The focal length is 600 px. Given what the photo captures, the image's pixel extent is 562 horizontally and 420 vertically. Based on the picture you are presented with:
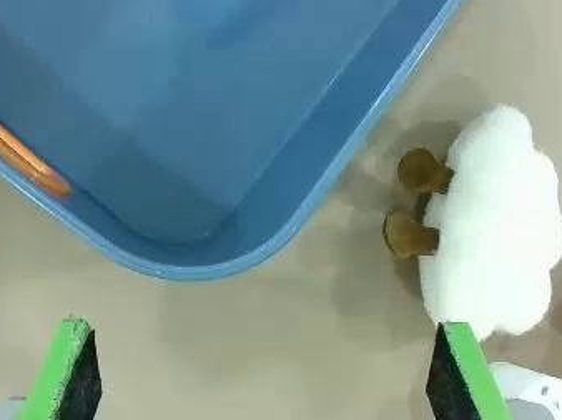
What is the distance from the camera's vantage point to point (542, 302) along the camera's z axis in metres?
0.253

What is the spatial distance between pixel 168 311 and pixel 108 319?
0.025 meters

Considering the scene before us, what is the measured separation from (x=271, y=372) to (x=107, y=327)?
7.3 centimetres

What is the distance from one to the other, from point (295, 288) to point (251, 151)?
0.201ft

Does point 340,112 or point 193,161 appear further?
point 193,161

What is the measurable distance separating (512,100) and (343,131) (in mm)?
146

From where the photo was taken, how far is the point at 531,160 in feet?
0.812

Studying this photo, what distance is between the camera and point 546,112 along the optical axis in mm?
291

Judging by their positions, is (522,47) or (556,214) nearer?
(556,214)

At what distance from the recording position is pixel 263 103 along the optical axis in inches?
10.00

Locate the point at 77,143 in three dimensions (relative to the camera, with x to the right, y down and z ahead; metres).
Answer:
(-0.084, -0.027, 0.238)

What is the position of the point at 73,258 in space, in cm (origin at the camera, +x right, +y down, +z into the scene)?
(-8.5, 2.1, 24.0)

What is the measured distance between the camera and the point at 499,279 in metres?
0.240

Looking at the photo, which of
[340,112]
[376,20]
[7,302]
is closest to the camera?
[340,112]

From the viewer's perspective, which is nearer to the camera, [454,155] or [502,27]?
[454,155]

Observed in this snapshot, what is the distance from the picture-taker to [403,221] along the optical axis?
23.9 centimetres

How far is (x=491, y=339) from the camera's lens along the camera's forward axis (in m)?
0.278

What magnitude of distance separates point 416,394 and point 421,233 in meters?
0.083

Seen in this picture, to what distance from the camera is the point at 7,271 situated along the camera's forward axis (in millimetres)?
233

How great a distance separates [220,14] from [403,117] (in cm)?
9.6

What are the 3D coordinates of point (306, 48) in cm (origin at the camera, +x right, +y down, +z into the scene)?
(1.2, -7.0, 25.8)

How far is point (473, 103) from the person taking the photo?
0.282 m

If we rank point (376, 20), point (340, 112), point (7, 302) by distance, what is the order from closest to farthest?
1. point (340, 112)
2. point (7, 302)
3. point (376, 20)
